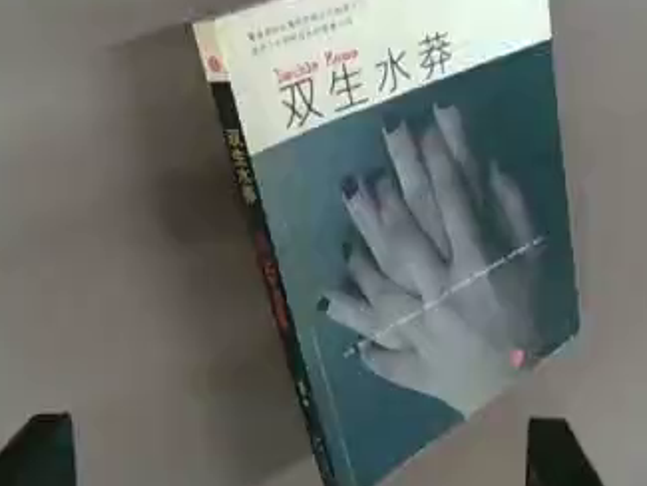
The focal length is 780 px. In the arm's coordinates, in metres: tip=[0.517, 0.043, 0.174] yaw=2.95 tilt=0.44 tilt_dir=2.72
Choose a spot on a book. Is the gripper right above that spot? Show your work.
Book: at (385, 96)
Spot straight below the gripper: (151, 216)
Offset right in the image ≈ 0.091 m
Offset up in the image ≈ 0.047 m
Image right, in the arm's axes = (cos(yaw), sin(yaw)) = (cos(2.95), sin(2.95)) = (-0.982, 0.190)
Image up, in the arm's axes = (-sin(yaw), cos(yaw)) = (-0.190, -0.982)
Move = offset right · image right + offset up · image up = 0.091 · (-0.982, 0.190) + 0.047 · (-0.190, -0.982) = (-0.098, -0.029) m
New position = tip + move = (0.517, 0.043) + (-0.098, -0.029) = (0.419, 0.014) m
Length of the move = √((-0.098)² + (-0.029)²) = 0.102 m
Lined up (within 0.02 m)? 0.102 ≥ 0.02, so no
